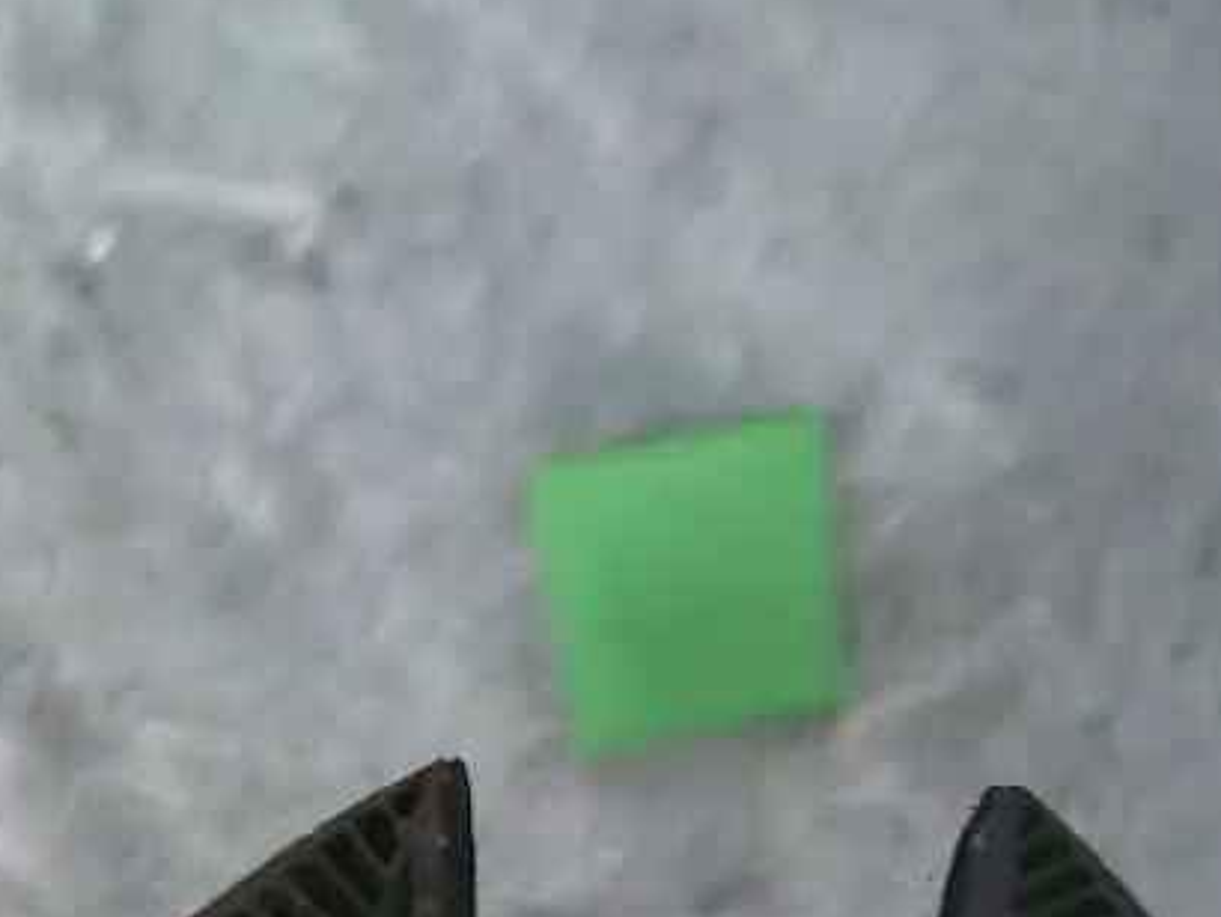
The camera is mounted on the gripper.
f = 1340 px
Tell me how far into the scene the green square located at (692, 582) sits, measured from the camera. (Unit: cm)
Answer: The depth is 16.5 cm.
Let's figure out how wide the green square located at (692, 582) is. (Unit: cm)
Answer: Around 3.7 cm, I'd say.
